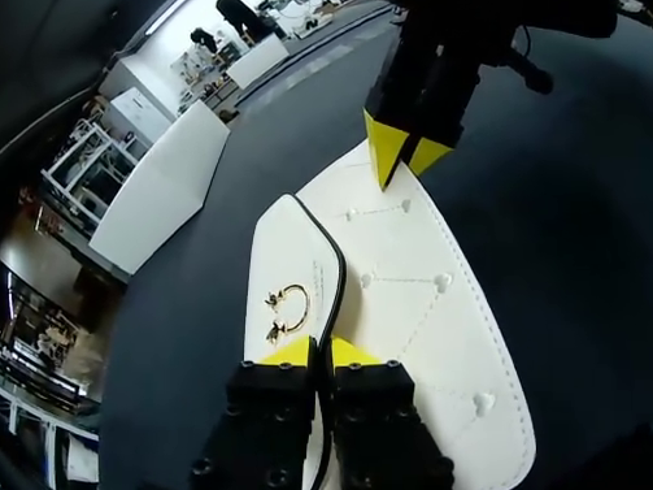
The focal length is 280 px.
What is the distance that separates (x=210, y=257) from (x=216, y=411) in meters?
0.21

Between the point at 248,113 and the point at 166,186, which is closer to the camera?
the point at 166,186

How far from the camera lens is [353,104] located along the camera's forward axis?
0.38m

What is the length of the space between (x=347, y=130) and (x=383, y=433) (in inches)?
13.60

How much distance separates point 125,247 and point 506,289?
670 mm

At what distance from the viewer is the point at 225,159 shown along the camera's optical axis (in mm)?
593

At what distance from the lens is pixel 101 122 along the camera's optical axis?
2869mm

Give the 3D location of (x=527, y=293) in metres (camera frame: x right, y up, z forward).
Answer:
(0.117, -0.028, 0.126)

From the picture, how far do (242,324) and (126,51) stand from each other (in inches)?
221.32

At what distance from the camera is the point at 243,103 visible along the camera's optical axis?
3.498ft

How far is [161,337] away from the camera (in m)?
0.32

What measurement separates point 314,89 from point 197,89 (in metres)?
5.07

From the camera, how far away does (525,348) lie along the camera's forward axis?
0.11 m

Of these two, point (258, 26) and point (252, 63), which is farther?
point (258, 26)

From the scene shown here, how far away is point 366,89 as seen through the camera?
1.289ft

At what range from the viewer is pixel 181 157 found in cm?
47.9

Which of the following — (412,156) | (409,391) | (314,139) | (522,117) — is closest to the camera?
(409,391)

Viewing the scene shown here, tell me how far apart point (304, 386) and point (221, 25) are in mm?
5279

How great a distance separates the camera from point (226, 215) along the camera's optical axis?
1.315 ft

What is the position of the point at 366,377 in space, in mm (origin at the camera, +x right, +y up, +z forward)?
(13, -43, 81)

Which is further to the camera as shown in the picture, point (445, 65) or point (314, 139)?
point (314, 139)

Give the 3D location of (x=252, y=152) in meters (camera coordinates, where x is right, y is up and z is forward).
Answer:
(-0.144, 0.180, 0.503)

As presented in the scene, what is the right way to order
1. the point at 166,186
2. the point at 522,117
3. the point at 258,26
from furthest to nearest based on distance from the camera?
the point at 258,26 > the point at 166,186 > the point at 522,117
